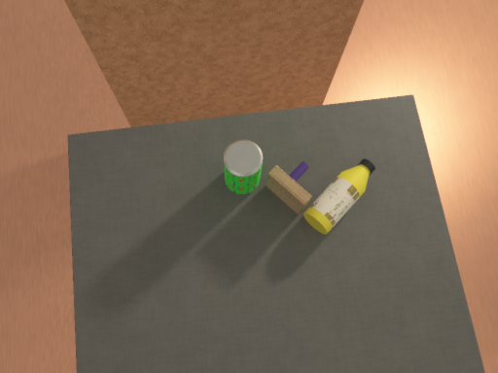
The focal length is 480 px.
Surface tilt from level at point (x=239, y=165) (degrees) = 0 degrees
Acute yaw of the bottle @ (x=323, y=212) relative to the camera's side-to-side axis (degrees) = 47 degrees
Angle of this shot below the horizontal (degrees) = 74 degrees
